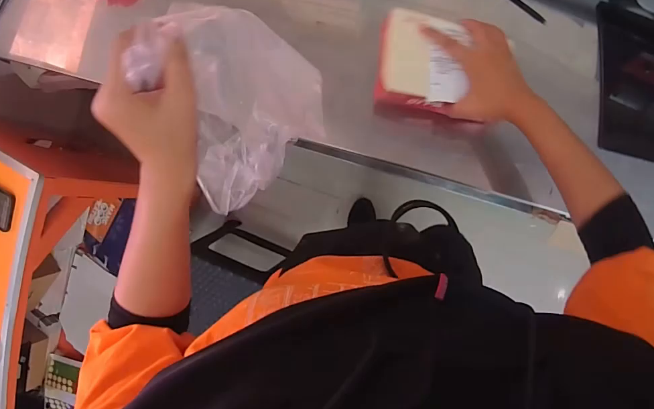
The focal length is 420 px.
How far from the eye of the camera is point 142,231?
0.33 metres

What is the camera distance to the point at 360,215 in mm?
1367

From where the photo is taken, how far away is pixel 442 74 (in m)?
0.47

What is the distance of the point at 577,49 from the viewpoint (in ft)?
2.10

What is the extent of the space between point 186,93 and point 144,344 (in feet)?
0.71

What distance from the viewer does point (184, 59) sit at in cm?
25.2

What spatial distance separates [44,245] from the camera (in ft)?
2.35

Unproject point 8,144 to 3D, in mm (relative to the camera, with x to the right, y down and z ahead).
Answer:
(-1151, -183, 1173)

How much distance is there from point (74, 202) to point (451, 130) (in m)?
0.80

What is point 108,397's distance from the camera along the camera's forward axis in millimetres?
261

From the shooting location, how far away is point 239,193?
0.41 meters

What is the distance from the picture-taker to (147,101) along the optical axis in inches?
10.04

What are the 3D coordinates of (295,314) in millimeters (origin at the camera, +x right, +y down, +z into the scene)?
(-21, 81, 296)

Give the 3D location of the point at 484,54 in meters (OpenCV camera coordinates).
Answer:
(0.196, -0.173, 0.455)
